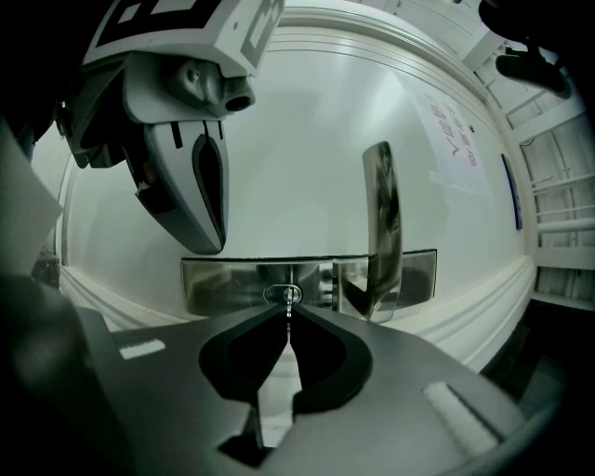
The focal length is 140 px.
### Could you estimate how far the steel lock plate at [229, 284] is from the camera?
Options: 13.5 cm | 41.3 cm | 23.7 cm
13.5 cm

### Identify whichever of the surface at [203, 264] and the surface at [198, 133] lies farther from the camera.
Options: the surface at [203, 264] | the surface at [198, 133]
the surface at [203, 264]

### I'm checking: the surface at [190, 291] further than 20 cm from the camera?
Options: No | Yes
No

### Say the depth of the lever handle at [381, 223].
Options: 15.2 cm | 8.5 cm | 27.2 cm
8.5 cm

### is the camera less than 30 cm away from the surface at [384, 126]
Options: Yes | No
Yes

